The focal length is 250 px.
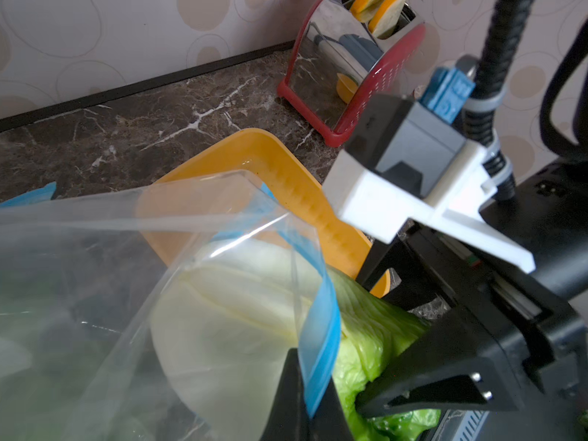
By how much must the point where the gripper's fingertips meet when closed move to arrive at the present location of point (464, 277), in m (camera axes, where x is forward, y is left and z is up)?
(0.016, -0.075, 0.025)

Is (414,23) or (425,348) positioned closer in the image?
(425,348)

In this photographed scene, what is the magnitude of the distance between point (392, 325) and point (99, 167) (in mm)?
466

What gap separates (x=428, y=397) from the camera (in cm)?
12.4

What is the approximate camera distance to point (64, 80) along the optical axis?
41.9 centimetres

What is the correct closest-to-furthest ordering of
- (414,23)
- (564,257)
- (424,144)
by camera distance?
(424,144) < (564,257) < (414,23)

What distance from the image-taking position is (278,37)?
2.023 feet

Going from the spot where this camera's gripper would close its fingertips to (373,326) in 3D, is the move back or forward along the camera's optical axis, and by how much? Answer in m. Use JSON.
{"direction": "forward", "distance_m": 0.040}

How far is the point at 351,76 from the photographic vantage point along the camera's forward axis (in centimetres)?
43.2

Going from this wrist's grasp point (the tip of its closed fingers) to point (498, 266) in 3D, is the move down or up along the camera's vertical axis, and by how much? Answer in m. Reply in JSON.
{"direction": "up", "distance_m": 0.031}

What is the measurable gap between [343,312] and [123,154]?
1.449 ft

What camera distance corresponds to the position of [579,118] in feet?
0.334

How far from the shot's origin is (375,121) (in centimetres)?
8.8

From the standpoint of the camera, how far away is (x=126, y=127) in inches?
17.07

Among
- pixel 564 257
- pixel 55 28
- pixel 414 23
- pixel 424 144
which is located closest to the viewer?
pixel 424 144

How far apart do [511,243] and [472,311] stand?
3.3 centimetres

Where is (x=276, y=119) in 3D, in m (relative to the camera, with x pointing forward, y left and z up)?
(0.531, 0.035, 0.202)

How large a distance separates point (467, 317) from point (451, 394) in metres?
0.052

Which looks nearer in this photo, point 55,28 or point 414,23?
point 55,28

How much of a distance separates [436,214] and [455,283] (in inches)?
1.70

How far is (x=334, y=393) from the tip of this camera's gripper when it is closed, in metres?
0.026

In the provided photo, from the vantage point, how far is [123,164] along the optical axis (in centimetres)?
41.3

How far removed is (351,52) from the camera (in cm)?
41.4

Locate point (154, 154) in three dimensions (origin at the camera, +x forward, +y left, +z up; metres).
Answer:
(0.433, 0.236, 0.106)

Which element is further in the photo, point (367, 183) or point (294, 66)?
point (294, 66)

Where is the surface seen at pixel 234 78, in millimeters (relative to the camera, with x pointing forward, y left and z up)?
(532, 126, 283)

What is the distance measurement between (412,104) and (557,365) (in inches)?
4.28
